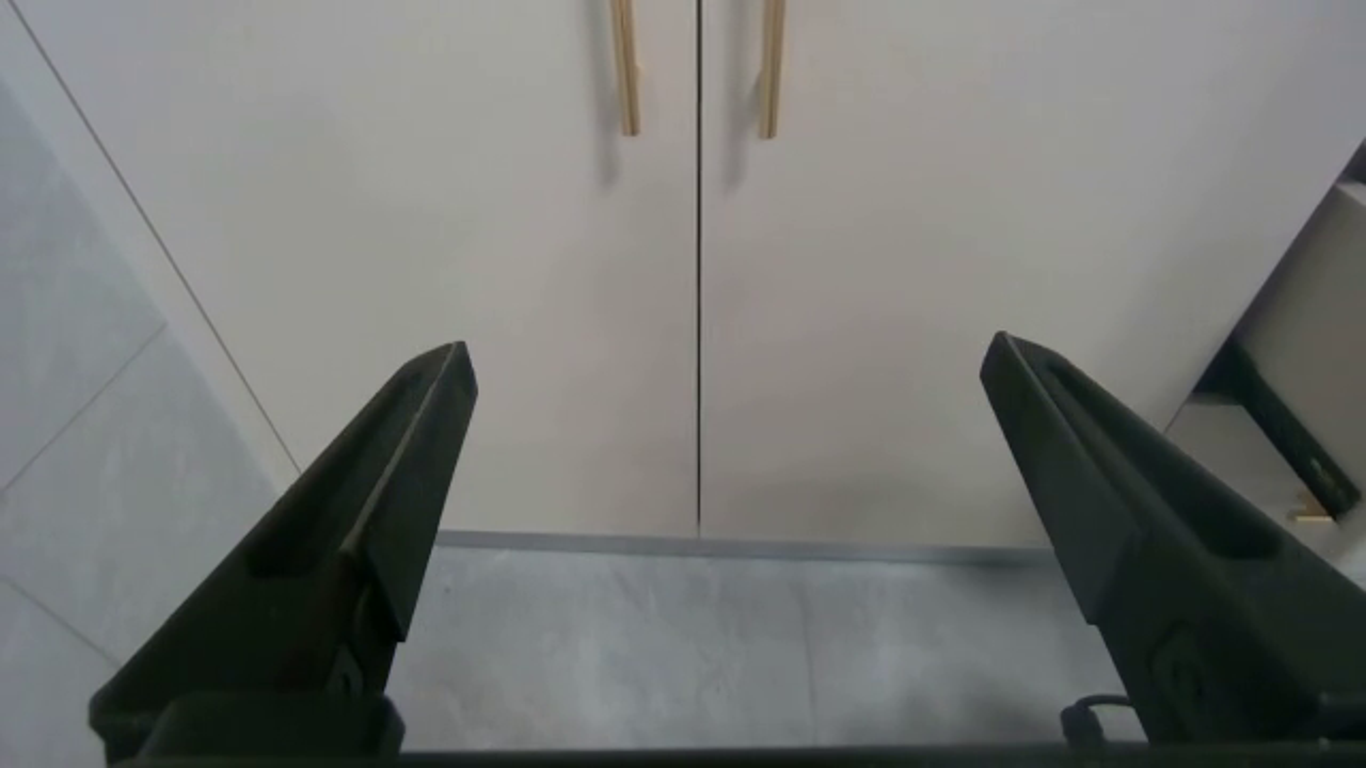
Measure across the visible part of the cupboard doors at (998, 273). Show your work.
Physical size ≈ 40.0 cm
Endpoints: (703, 273), (1268, 273)
Size in pixels = 1268 − 703 = 565 px
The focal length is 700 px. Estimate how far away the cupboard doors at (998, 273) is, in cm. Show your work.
Depth = focal length × physical size ÷ size in pixels = 700 × 40.0 ÷ 565 = 49.6 cm
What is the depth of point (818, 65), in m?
0.401
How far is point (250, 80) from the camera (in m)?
0.417
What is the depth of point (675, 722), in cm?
68.6
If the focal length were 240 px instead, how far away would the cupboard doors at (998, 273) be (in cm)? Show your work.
Depth = focal length × physical size ÷ size in pixels = 240 × 40.0 ÷ 565 = 17.0 cm
